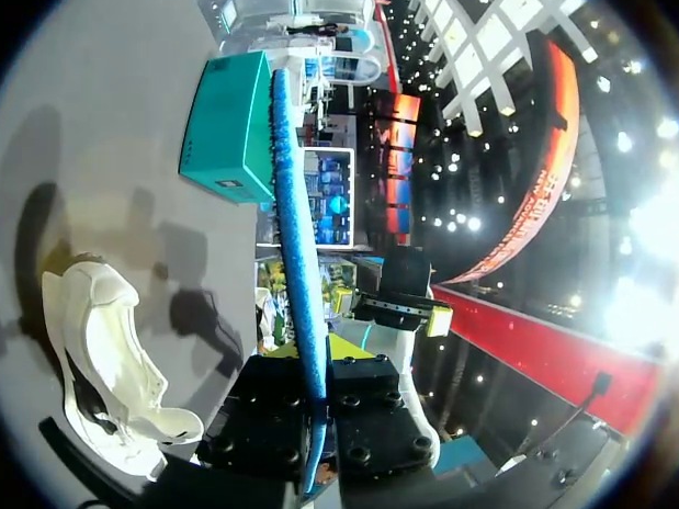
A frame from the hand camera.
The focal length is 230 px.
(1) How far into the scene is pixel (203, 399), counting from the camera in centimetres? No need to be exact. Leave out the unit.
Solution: 40
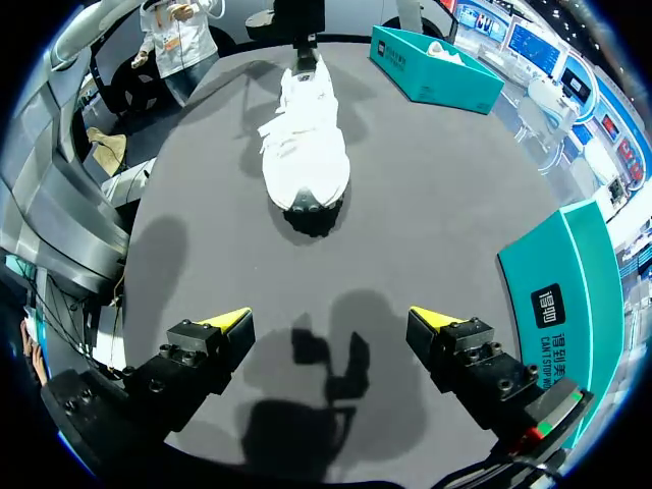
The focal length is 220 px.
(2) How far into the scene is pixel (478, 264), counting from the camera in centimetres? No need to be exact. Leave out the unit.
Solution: 26
